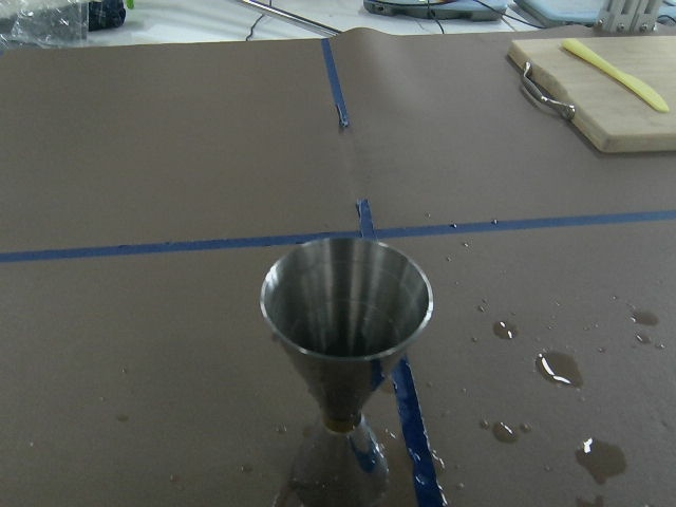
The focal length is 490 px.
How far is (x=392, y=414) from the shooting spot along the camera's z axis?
0.778 ft

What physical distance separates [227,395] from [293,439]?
4.2 cm

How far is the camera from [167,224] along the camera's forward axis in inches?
13.63

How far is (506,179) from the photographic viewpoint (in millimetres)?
387

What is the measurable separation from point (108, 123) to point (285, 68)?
0.666 feet

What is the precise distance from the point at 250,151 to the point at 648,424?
0.336 m

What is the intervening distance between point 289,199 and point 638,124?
1.006 ft

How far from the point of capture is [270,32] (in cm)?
95.9

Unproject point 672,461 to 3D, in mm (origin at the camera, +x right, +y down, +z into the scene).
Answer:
(150, 92, 219)

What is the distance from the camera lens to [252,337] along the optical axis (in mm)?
271

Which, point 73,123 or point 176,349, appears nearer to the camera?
point 176,349

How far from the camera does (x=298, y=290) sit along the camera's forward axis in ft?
0.516

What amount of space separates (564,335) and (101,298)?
26.8 centimetres

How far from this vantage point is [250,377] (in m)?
0.252

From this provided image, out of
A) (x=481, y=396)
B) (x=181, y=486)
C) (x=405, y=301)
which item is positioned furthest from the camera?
(x=481, y=396)

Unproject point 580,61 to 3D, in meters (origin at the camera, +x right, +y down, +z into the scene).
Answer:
(0.259, -0.208, 0.524)

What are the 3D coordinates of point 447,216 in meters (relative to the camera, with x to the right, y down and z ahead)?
(0.078, -0.029, 0.353)

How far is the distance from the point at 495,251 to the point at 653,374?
11.2cm

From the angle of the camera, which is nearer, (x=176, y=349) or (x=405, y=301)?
(x=405, y=301)

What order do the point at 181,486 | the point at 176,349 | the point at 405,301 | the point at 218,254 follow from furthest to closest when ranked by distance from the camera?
the point at 218,254
the point at 176,349
the point at 181,486
the point at 405,301

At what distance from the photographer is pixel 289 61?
1.865 feet

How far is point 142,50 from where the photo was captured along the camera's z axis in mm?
599

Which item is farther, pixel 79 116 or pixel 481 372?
pixel 79 116
